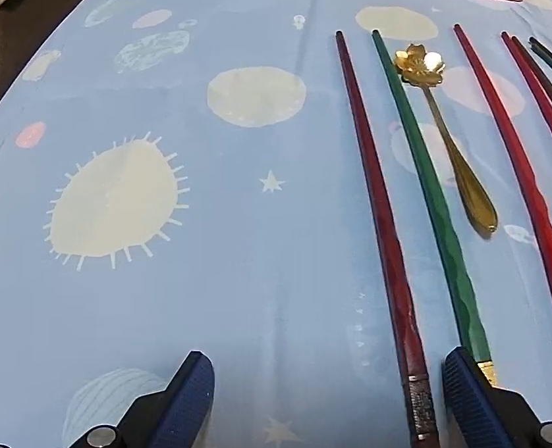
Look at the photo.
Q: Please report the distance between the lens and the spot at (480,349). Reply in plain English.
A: The spot at (480,349) appears at a camera distance of 11.3 centimetres.
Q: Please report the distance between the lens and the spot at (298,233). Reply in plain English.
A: The spot at (298,233) appears at a camera distance of 14.6 centimetres.
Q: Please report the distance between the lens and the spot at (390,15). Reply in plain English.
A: The spot at (390,15) appears at a camera distance of 24.1 centimetres.
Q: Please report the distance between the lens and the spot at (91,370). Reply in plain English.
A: The spot at (91,370) appears at a camera distance of 12.2 centimetres.
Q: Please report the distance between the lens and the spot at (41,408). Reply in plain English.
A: The spot at (41,408) appears at a camera distance of 11.4 centimetres.
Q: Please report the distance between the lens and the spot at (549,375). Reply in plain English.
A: The spot at (549,375) appears at a camera distance of 10.5 centimetres.
